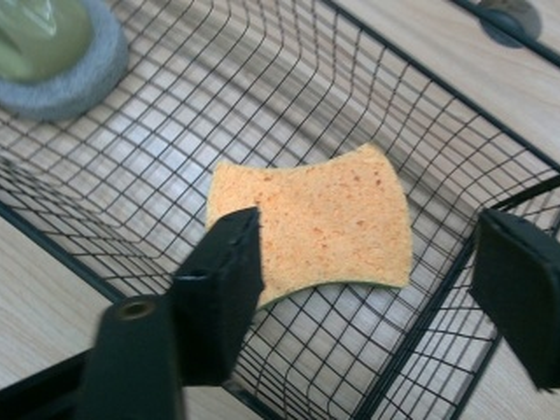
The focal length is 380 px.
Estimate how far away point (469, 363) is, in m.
0.205
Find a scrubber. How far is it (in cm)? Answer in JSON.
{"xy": [35, 53], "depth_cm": 18.7}
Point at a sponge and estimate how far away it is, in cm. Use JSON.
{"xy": [315, 217], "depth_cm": 18.8}
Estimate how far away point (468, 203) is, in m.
0.229
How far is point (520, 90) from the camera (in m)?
0.257
